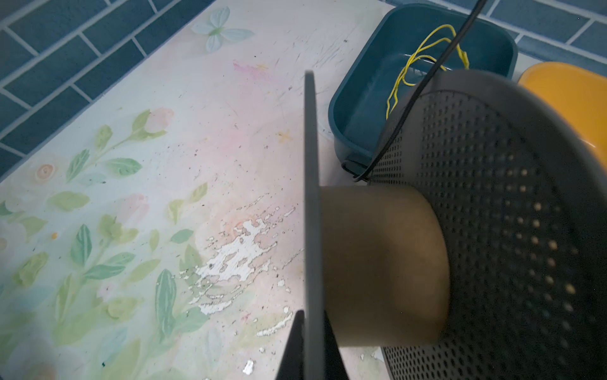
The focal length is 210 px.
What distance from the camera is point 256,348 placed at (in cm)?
21.6

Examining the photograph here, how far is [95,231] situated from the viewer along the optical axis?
0.262 meters

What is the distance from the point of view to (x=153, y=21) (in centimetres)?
39.9

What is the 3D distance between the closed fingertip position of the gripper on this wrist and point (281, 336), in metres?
0.151

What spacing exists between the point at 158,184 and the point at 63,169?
141 mm

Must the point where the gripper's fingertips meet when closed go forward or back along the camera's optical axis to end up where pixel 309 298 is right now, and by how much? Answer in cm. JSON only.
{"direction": "back", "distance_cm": 3.7}

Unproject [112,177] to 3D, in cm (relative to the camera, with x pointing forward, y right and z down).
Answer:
(28.8, -26.5, -2.8)

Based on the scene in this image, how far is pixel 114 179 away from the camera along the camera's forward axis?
11.27 inches

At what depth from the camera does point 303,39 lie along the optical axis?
372mm

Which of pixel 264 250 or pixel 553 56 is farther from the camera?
pixel 553 56

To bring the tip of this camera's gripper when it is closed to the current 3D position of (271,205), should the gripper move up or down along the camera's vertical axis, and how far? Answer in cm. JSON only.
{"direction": "up", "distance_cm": 4.2}

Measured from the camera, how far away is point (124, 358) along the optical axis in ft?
0.709

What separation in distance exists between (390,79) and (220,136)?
0.872 feet

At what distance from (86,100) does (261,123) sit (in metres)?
0.330

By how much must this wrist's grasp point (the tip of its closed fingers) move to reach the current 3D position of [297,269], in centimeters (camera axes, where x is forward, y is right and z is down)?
(14.6, -1.1, 2.3)

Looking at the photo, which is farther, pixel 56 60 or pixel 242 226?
pixel 56 60

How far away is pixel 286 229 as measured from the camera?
257 millimetres

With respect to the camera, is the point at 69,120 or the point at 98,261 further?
the point at 69,120

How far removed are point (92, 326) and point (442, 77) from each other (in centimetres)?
36.7

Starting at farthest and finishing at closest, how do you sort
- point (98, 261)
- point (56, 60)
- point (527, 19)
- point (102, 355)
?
point (527, 19) > point (56, 60) > point (98, 261) > point (102, 355)

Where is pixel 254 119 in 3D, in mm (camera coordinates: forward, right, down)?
(315, -79, -110)

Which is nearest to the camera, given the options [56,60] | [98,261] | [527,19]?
[98,261]

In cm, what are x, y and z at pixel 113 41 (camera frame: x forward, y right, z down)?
(36.5, -33.3, -25.2)

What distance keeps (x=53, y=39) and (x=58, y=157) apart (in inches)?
6.41

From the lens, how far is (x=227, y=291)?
0.771 ft

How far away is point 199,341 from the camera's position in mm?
220

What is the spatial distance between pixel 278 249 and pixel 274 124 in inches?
6.63
